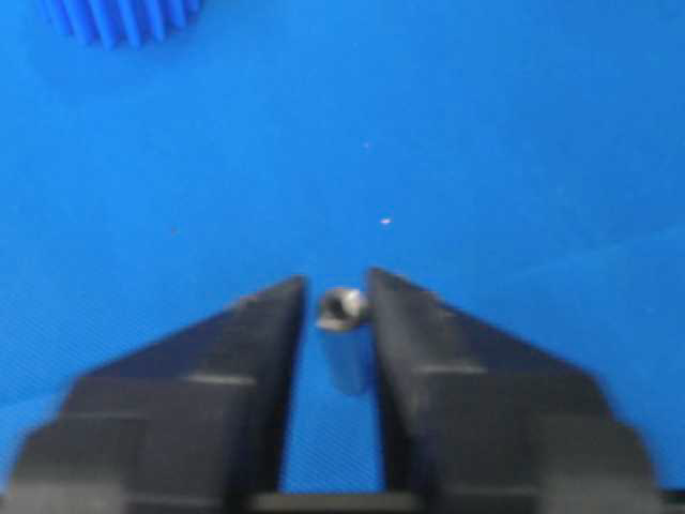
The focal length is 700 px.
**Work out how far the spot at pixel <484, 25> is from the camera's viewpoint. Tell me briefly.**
That's 27.3 cm.

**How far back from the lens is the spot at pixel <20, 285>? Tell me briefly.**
Depth: 21.1 cm.

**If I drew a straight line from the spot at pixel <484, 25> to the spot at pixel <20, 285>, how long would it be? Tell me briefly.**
approx 19.4 cm

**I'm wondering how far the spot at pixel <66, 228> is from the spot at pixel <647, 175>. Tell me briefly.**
That's roughly 19.6 cm.

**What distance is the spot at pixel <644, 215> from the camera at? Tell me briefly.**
Somewhere near 23.5 cm.

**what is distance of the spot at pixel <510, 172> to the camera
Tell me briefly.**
Somewhere near 24.0 cm.

